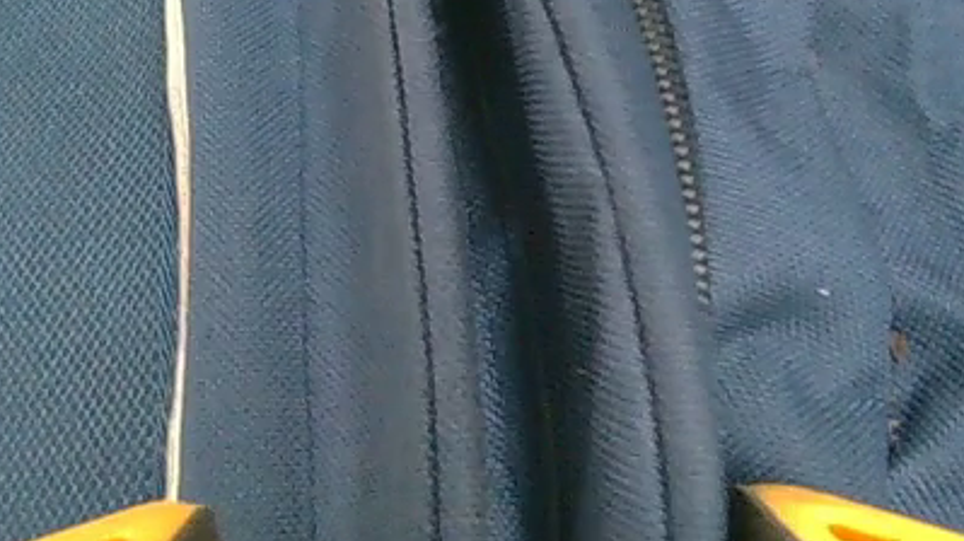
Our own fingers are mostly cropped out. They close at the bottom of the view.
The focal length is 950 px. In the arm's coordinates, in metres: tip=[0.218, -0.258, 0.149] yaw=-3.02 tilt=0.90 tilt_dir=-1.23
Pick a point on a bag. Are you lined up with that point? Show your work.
Bag: at (399, 109)
Spot straight below the gripper: (464, 533)
Error right in the picture ~ -0.003 m
Error up in the picture ~ 0.042 m
Picture right, in the arm's axes = (cos(yaw), sin(yaw)) = (cos(-3.02), sin(-3.02)) = (-0.993, -0.121)
Picture up, in the arm's axes = (-sin(yaw), cos(yaw)) = (0.121, -0.993)
Move = error right * picture right + error up * picture up = -0.003 * (-0.993, -0.121) + 0.042 * (0.121, -0.993) = (0.008, -0.041) m
New position = tip + move = (0.218, -0.258) + (0.008, -0.041) = (0.226, -0.299) m
Distance to move = sqrt(0.008**2 + (-0.041)**2) = 0.042 m
Lined up (within 0.02 m)? 0.042 >= 0.02, so no
